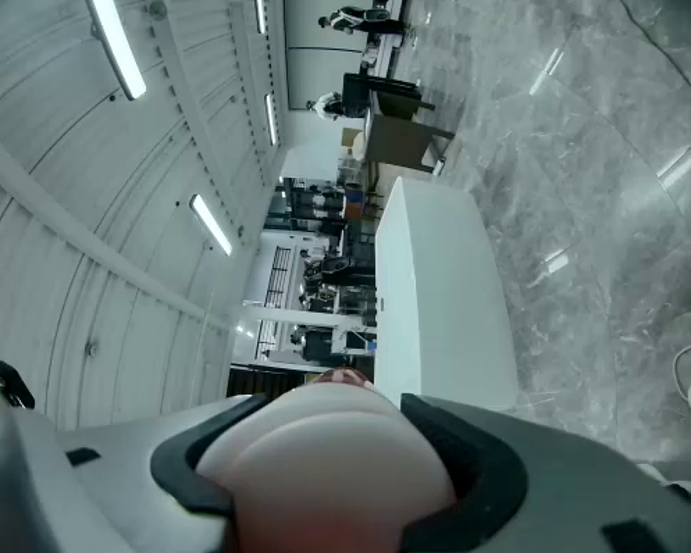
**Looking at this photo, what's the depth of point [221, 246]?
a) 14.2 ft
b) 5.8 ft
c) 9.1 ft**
c

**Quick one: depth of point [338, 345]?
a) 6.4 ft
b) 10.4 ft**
b

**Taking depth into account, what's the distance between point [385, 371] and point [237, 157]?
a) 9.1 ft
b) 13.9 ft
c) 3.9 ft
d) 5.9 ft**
b

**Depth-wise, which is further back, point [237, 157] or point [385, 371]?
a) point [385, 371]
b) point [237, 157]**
b

